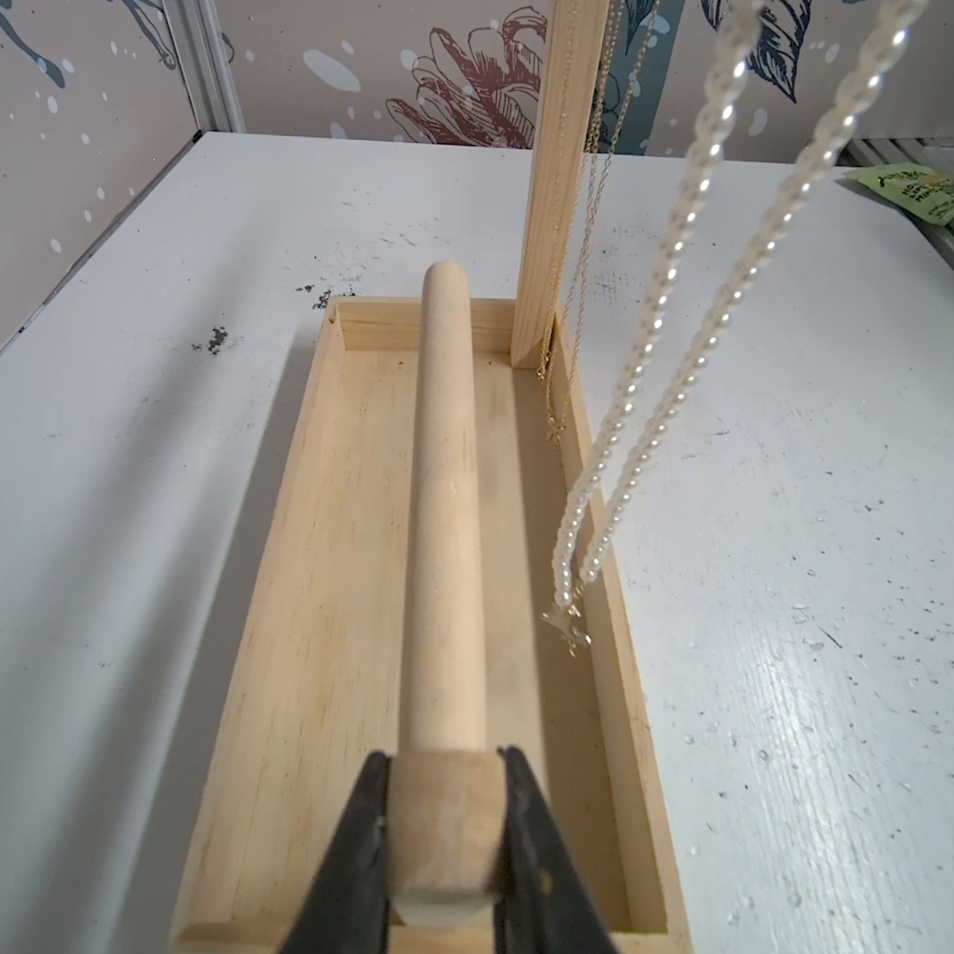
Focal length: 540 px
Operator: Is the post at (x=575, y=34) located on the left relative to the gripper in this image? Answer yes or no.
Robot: No
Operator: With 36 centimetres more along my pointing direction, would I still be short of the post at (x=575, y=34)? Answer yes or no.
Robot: No
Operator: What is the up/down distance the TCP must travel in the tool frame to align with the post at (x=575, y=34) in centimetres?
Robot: A correction of 13.8 centimetres up.
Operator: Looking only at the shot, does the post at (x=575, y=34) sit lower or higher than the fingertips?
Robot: In the shot, the post at (x=575, y=34) appears higher than the fingertips.
